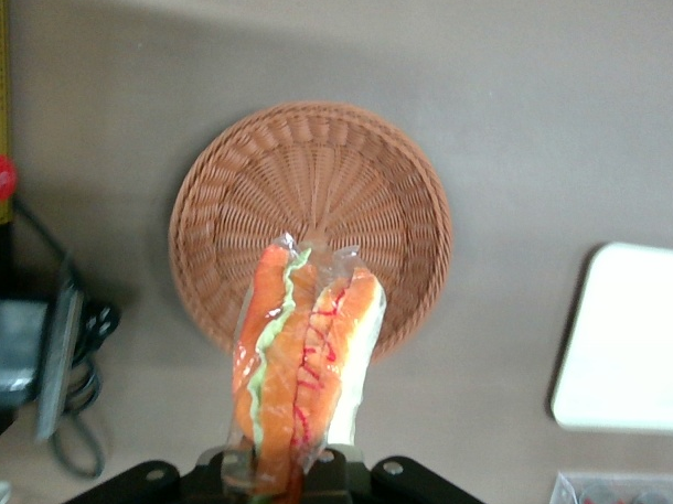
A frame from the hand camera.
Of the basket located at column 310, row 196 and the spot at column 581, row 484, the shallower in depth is the basket located at column 310, row 196.
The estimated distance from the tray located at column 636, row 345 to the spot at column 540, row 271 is 7.5 inches.
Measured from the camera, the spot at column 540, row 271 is 21.3 inches away.
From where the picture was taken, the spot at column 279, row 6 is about 17.3 inches away.
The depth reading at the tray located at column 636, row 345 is 22.7 inches.
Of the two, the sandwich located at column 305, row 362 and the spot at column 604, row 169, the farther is the spot at column 604, row 169.
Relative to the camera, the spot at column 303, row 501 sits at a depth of 3.5 inches.
